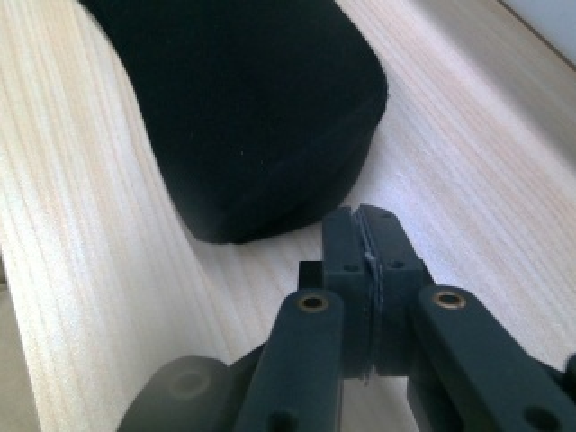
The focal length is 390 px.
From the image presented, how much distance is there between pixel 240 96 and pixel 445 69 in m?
0.077

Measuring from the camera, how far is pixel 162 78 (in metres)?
0.154

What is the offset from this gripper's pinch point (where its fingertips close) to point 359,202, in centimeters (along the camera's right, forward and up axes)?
(0.5, 1.5, 1.1)

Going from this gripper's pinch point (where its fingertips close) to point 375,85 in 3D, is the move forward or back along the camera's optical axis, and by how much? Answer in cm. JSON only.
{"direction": "forward", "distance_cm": 2.3}

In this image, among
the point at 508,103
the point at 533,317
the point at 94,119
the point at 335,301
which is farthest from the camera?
the point at 94,119

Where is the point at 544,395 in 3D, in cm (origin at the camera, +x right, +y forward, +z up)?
(3.1, 4.4, -2.2)

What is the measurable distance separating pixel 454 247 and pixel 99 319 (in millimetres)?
110

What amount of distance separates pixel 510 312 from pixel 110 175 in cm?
13.7

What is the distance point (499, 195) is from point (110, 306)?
126 mm

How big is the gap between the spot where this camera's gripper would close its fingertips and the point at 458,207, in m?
0.038

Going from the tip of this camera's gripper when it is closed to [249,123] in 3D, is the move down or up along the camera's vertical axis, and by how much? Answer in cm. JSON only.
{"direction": "up", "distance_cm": 3.9}

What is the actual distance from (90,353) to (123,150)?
0.228 ft

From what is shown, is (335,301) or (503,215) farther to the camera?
(503,215)

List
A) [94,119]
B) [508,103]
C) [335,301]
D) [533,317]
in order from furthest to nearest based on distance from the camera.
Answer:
[94,119] > [508,103] > [533,317] > [335,301]

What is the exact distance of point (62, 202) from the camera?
14.1 cm

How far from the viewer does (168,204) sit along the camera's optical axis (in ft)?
0.443

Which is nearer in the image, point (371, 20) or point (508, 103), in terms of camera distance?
point (508, 103)

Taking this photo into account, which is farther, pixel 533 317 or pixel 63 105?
pixel 63 105

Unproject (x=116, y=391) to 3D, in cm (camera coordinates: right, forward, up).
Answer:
(-4.8, 11.4, -4.9)

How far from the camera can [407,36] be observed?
0.149m

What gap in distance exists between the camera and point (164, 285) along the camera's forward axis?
4.88 inches

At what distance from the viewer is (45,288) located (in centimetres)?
12.9

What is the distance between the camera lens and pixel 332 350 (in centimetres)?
5.5

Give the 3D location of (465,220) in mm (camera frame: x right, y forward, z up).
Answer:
(56, 119, -1)

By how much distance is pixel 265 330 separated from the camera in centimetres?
11.5

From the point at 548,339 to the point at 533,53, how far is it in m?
0.104

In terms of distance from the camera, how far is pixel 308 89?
0.441 ft
